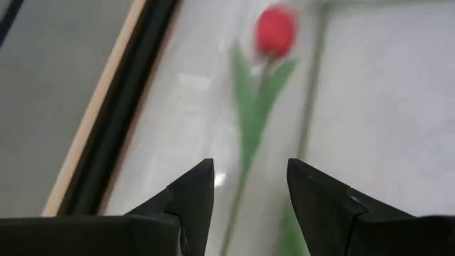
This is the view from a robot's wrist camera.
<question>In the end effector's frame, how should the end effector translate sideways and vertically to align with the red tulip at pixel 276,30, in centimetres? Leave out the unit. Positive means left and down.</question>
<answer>-2.9, -6.9</answer>
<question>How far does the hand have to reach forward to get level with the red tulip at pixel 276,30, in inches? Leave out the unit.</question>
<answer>4.5</answer>
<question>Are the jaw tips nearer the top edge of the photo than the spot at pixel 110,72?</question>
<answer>no</answer>
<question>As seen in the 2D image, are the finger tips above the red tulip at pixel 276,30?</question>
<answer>no</answer>
